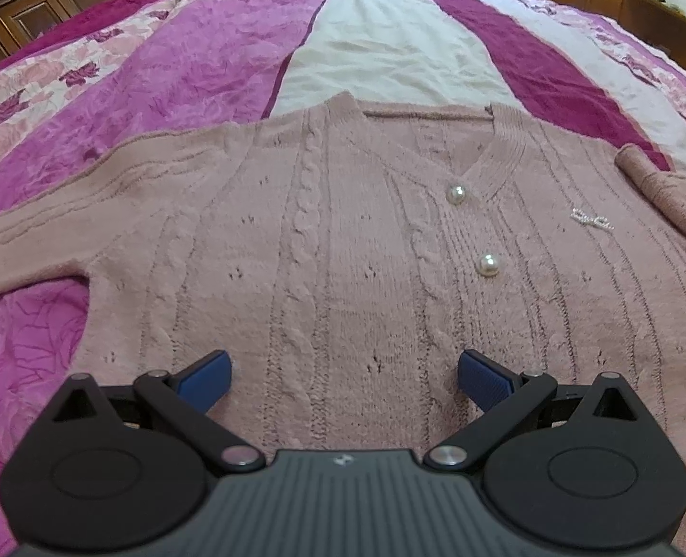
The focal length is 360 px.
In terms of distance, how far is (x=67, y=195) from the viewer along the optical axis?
25.6 cm

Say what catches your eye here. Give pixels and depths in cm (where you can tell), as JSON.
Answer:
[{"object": "pale pink cable-knit cardigan", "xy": [339, 239]}, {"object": "bedspread", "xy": [171, 68], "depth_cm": 41.0}]

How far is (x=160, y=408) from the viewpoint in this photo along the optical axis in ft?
0.237

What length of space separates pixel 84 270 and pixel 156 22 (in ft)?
2.996

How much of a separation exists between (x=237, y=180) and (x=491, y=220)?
185mm

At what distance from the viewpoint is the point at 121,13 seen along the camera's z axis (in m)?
0.700

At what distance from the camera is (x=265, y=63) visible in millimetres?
406

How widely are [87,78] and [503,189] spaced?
0.713 meters

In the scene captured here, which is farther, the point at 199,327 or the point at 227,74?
the point at 227,74

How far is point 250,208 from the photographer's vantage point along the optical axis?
22.8 centimetres

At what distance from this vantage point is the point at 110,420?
0.201 ft

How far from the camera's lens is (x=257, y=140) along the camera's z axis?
292 mm

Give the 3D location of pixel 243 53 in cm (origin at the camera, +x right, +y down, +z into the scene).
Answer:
(-15.4, -34.4, 45.0)

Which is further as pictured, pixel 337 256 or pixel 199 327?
pixel 337 256

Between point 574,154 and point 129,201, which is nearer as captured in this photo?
point 129,201

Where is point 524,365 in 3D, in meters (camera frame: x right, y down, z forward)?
(0.088, 0.043, 0.154)

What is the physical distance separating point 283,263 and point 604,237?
223 mm

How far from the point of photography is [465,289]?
180 millimetres
